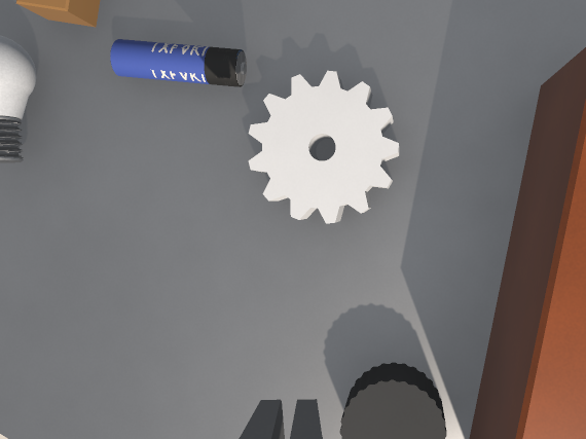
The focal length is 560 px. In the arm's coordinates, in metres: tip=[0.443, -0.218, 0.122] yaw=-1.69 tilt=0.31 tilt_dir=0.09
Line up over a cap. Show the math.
Cap: at (394, 417)
Where the gripper would land: (343, 320)
Offset right in the picture ≈ 0.020 m
Offset up in the picture ≈ -0.031 m
Picture right, in the arm's axes = (cos(yaw), sin(yaw)) = (cos(-1.69), sin(-1.69)) = (-0.119, -0.993)
Picture up, in the arm's axes = (-sin(yaw), cos(yaw)) = (0.993, -0.119)
Move = offset right × picture right + offset up × picture up = 0.020 × (-0.119, -0.993) + (-0.031) × (0.993, -0.119) = (-0.033, -0.016) m
New position = tip + move = (0.443, -0.218) + (-0.033, -0.016) = (0.410, -0.234) m
Length of the move = √((-0.033)² + (-0.016)²) = 0.037 m
Lined up already (within 0.02 m)? 0.037 ≥ 0.02, so no
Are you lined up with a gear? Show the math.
Gear: at (301, 141)
Where the gripper would land: (343, 320)
Offset right in the picture ≈ -0.012 m
Offset up in the picture ≈ 0.070 m
Picture right, in the arm's axes = (cos(yaw), sin(yaw)) = (cos(-1.69), sin(-1.69)) = (-0.119, -0.993)
Picture up, in the arm's axes = (-sin(yaw), cos(yaw)) = (0.993, -0.119)
Move = offset right × picture right + offset up × picture up = -0.012 × (-0.119, -0.993) + 0.070 × (0.993, -0.119) = (0.071, 0.004) m
New position = tip + move = (0.443, -0.218) + (0.071, 0.004) = (0.514, -0.214) m
Length of the move = √(0.071² + 0.004²) = 0.071 m
Lined up (within 0.02 m)? 0.071 ≥ 0.02, so no
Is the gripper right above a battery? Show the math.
Battery: at (179, 63)
Where the gripper would land: (343, 320)
Offset right in the picture ≈ -0.060 m
Offset up in the picture ≈ 0.102 m
Picture right, in the arm's axes = (cos(yaw), sin(yaw)) = (cos(-1.69), sin(-1.69)) = (-0.119, -0.993)
Picture up, in the arm's axes = (-sin(yaw), cos(yaw)) = (0.993, -0.119)
Move = offset right × picture right + offset up × picture up = -0.060 × (-0.119, -0.993) + 0.102 × (0.993, -0.119) = (0.108, 0.047) m
New position = tip + move = (0.443, -0.218) + (0.108, 0.047) = (0.551, -0.171) m
Length of the move = √(0.108² + 0.047²) = 0.118 m
Lined up (within 0.02 m)? 0.118 ≥ 0.02, so no
